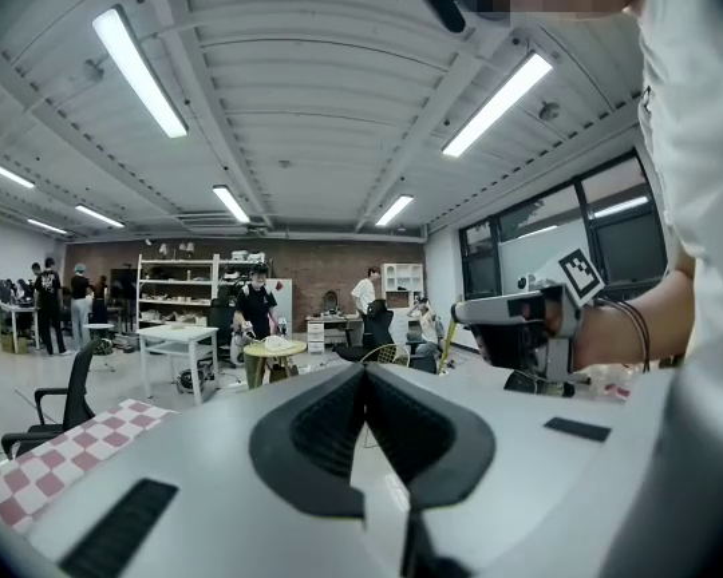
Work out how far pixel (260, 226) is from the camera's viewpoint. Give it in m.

Its depth is about 3.950 m.

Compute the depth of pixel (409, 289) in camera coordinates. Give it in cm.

I'd estimate 486.1 cm.

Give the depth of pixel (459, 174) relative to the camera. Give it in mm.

The depth is 2571 mm.

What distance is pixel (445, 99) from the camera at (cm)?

It's 114.0 cm away.

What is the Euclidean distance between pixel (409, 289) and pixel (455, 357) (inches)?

My estimate is 77.0 in.

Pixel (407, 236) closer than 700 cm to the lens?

Yes

